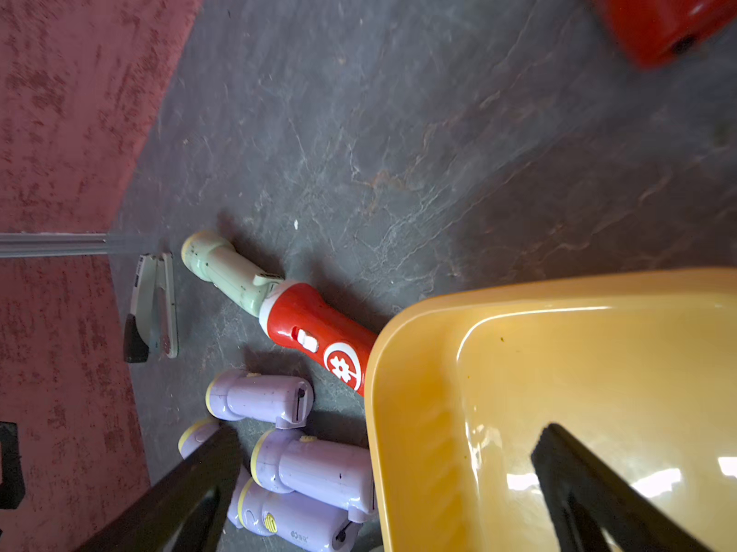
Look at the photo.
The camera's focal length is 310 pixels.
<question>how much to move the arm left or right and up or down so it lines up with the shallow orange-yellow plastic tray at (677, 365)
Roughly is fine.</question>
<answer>12 cm to the right, then 0 cm up.</answer>
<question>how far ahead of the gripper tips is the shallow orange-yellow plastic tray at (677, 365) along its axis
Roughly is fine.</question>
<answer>3 cm.</answer>
